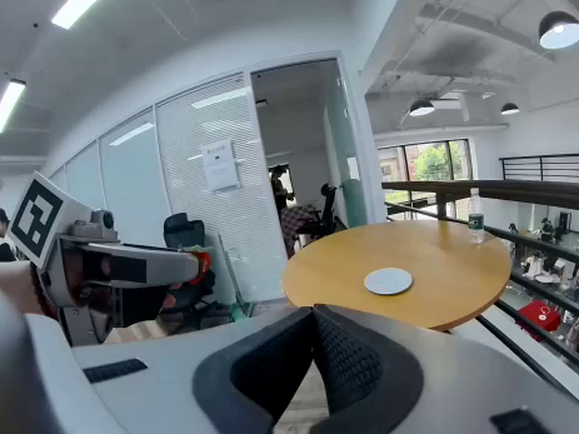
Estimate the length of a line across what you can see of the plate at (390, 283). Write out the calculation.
Actual span ≈ 15.3 cm
Edges: (364, 282), (412, 282)
Apparent span = 412 - 364 = 48 px
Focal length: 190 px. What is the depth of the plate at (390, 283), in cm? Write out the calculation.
Distance from the camera = focal length · actual span / apparent span = 190 · 15.3 / 48 = 60.6 cm
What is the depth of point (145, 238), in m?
1.744
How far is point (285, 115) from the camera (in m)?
4.177
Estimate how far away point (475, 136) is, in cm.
474.1
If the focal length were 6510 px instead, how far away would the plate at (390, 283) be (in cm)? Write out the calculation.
Distance from the camera = focal length · actual span / apparent span = 6510 · 15.3 / 48 = 2075.1 cm
